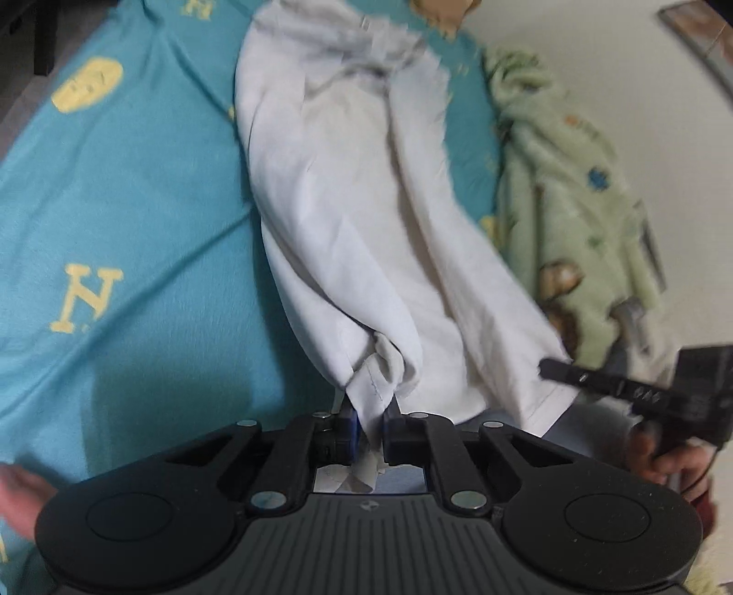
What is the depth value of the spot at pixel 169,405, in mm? Approximately 177 mm.
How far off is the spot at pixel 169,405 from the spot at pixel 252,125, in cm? Approximately 20.8 cm.
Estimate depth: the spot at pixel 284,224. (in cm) Approximately 18.4 cm.
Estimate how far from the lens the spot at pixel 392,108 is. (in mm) Approximately 355 mm.
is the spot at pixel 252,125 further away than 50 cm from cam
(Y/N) N.
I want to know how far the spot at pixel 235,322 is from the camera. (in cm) Approximately 21.5 cm.
